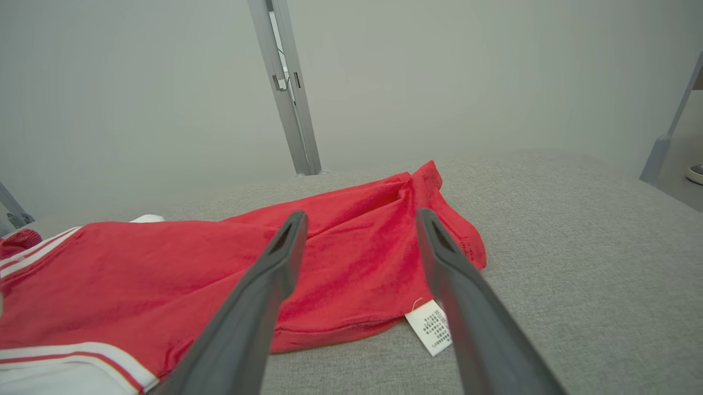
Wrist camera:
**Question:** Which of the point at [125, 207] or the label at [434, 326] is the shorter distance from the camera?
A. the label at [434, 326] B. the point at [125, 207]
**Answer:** A

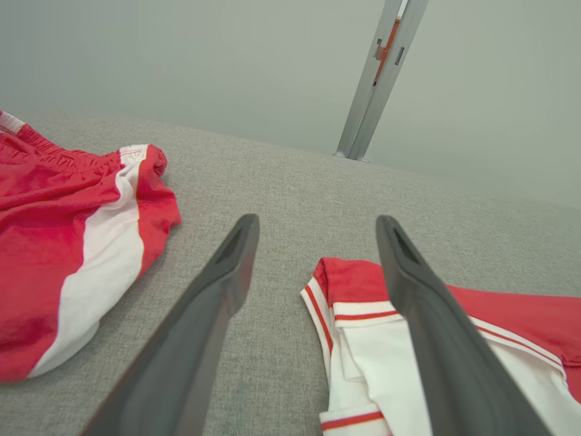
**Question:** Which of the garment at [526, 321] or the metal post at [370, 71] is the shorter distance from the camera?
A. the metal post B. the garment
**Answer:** B

